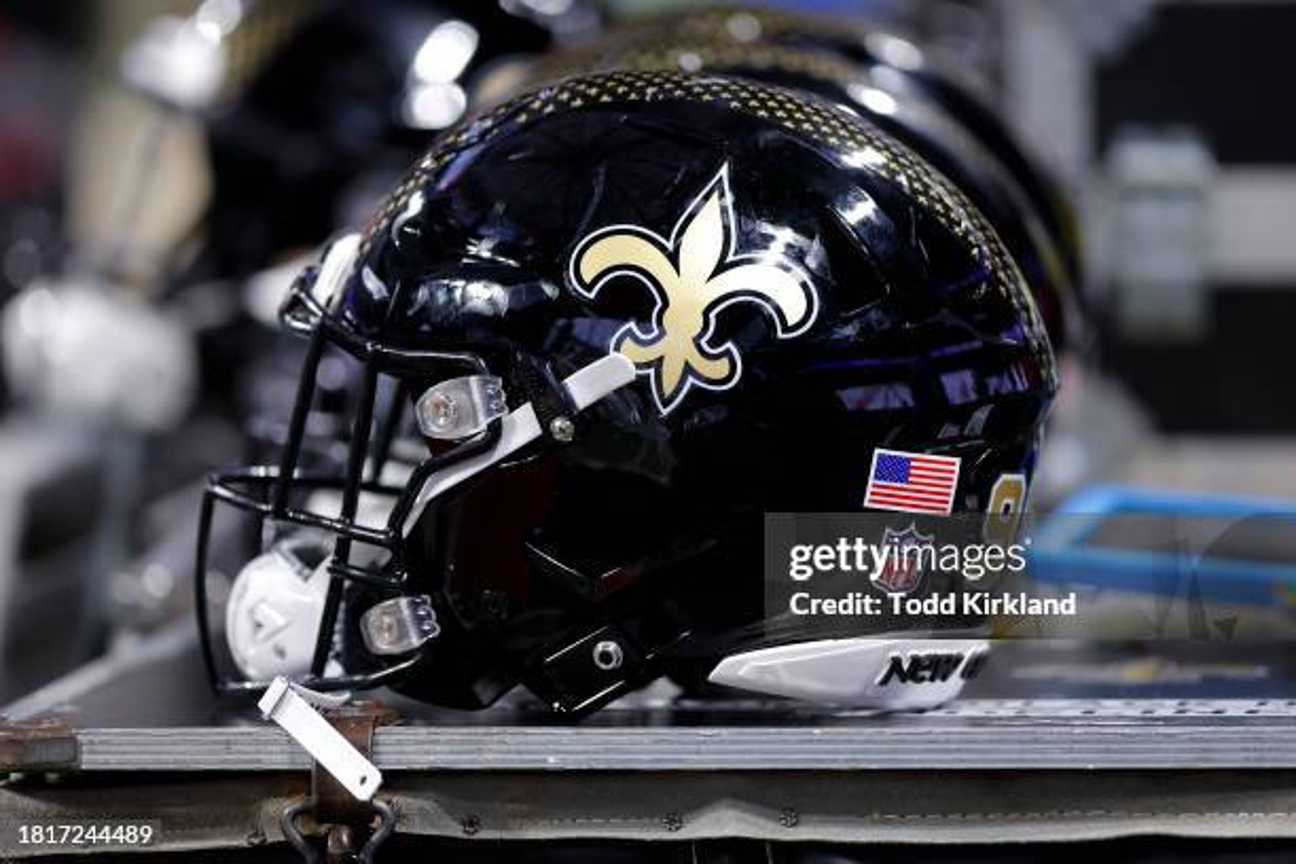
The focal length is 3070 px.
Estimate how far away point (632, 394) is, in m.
1.213
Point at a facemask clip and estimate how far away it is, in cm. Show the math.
Pixel: (460, 407)
Edges: (418, 420), (502, 392)
Apparent size = √((502 − 418)² + (420 − 392)²) = 89 px
Actual size ≈ 3.5 cm
Depth = focal length × actual size ÷ apparent size = 3070 × 3.5 ÷ 89 = 120.7 cm
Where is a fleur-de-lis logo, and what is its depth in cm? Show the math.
Pixel: (693, 293)
Edges: (570, 276), (816, 310)
Apparent size = √((816 − 570)² + (310 − 276)²) = 248 px
Actual size ≈ 9.8 cm
Depth = focal length × actual size ÷ apparent size = 3070 × 9.8 ÷ 248 = 121.3 cm
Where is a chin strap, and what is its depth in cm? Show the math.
Pixel: (528, 426)
Edges: (401, 528), (627, 358)
Apparent size = √((627 − 401)² + (528 − 358)²) = 283 px
Actual size ≈ 11.1 cm
Depth = focal length × actual size ÷ apparent size = 3070 × 11.1 ÷ 283 = 120.4 cm
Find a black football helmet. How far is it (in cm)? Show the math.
Pixel: (623, 403)
Edges: (198, 606), (985, 225)
Apparent size = √((985 − 198)² + (606 − 225)²) = 874 px
Actual size ≈ 34.9 cm
Depth = focal length × actual size ÷ apparent size = 3070 × 34.9 ÷ 874 = 122.6 cm
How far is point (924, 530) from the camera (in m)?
1.231
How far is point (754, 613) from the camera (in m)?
1.226
